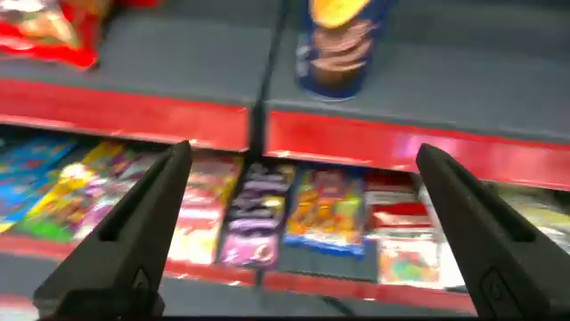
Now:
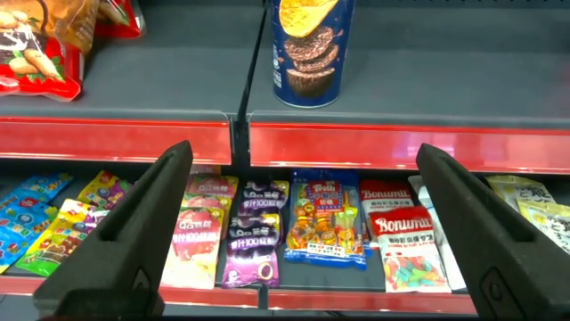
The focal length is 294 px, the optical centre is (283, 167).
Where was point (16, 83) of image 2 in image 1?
[29, 46]
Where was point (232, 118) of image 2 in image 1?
[248, 105]
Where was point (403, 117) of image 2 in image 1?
[425, 120]
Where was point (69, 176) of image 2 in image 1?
[74, 141]
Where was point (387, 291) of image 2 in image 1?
[380, 282]
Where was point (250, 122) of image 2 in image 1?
[267, 111]
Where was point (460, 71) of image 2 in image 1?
[486, 75]
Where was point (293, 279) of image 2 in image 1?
[290, 262]
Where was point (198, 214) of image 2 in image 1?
[201, 190]
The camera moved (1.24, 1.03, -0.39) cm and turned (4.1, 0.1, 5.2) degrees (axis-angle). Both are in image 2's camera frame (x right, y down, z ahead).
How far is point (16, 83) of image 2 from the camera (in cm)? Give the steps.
In image 1: (29, 46)
Lens distortion: small
Corrected for the turn = (29, 46) rotated by (-4.1, -0.1, -5.2) degrees = (25, 92)
Shift in x = 25 − 16 = 9 px, too small to triangulate
Estimated depth ≈ 29.1 cm
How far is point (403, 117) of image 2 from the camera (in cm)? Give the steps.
In image 1: (425, 120)
Lens distortion: small
Corrected for the turn = (425, 120) rotated by (-4.1, -0.1, -5.2) degrees = (419, 129)
Shift in x = 419 − 403 = 16 px
Pixels from centre = 419 − 283 = 136 px
Depth = (focal length × move right − pixels from centre × move ahead) ÷ shift = (294 × 1.24 − 136 × (-0.39)) ÷ 16 = (364.56 − (-53.04)) ÷ 16 = 417.6 ÷ 16 = 26.1 cm
